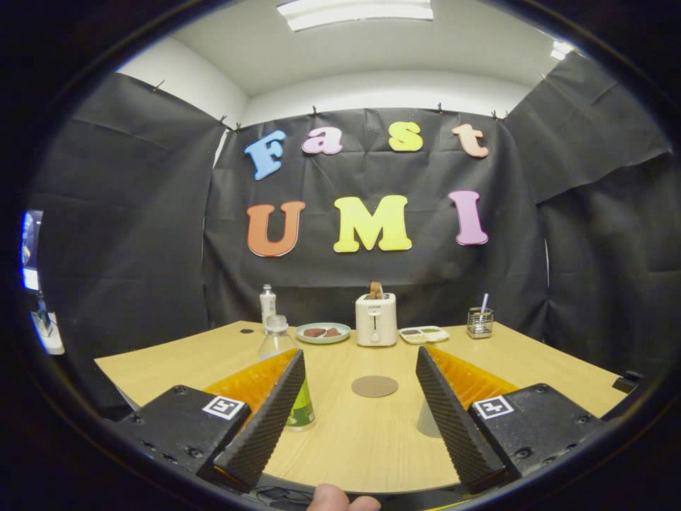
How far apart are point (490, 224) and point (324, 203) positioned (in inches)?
30.22

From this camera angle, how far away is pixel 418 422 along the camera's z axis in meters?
0.229

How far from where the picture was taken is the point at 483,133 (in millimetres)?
880

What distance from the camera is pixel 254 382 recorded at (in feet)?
0.309

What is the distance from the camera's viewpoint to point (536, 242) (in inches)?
31.04

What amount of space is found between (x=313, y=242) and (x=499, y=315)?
0.933 meters

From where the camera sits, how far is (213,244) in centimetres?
105.7

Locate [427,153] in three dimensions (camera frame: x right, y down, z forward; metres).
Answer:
(0.409, -0.570, 0.945)

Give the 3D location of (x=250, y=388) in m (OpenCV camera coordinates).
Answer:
(-0.046, 0.075, 0.088)

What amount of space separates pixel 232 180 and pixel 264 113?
70.3 centimetres

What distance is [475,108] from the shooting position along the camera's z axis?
36.38 inches

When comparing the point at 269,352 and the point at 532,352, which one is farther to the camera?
the point at 532,352

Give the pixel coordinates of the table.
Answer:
(351, 439)

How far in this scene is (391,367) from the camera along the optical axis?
0.462 meters

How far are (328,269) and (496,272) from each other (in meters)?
0.750

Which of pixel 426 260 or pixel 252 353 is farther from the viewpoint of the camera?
pixel 426 260

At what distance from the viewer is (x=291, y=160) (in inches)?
42.23

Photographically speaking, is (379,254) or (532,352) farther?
(379,254)
